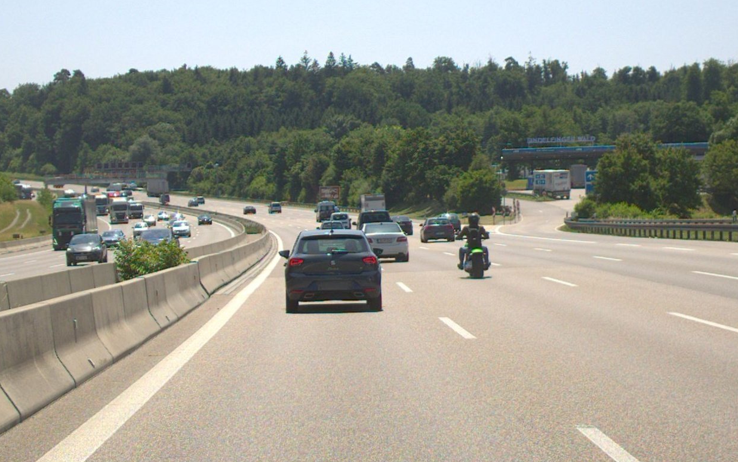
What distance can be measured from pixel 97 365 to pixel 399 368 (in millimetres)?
4066

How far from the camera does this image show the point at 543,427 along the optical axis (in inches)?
651

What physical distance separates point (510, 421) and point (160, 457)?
367 cm

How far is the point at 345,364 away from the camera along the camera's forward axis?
79.8 feet

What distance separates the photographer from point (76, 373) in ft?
63.1

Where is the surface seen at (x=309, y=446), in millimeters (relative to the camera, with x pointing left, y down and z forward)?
(443, 1588, 15188)

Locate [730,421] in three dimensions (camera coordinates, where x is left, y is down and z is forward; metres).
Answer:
(-2.96, 1.55, 16.80)

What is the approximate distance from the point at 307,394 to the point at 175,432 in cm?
409

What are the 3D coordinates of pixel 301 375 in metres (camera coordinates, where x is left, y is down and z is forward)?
(0.75, 1.58, 22.61)

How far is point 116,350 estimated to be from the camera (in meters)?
22.8

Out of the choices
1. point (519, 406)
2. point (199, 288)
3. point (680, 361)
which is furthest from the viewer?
point (199, 288)

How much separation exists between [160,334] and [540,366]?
626 cm

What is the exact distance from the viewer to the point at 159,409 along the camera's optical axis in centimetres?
1855

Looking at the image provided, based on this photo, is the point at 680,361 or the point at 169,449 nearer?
the point at 169,449

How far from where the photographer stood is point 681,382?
2092cm

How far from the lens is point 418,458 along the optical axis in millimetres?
14276

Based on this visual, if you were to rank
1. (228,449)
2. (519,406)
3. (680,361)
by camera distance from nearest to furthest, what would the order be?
(228,449), (519,406), (680,361)

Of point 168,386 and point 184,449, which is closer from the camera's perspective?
point 184,449

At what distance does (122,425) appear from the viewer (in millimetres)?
17001

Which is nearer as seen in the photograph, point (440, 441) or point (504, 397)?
point (440, 441)

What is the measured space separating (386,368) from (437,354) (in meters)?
2.67

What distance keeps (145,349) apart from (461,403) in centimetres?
735

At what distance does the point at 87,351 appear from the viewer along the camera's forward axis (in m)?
20.3
